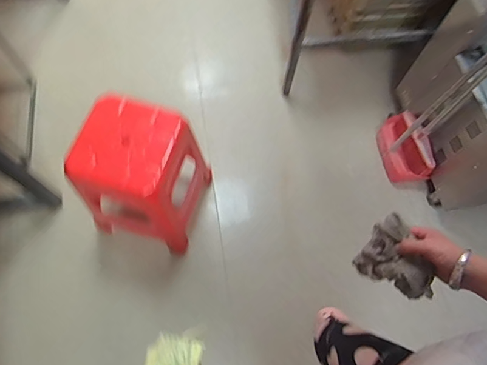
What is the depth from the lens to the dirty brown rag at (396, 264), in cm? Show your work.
Edges: (359, 251), (432, 296)
Actual span parallel to the image plane ~ 13.5 cm
Span in pixels = sqrt((432 - 359)**2 + (296 - 251)**2) = 86 px
Focal length ~ 360 px
Distance = focal length * actual span / span in pixels = 360 * 13.5 / 86 = 56.5 cm
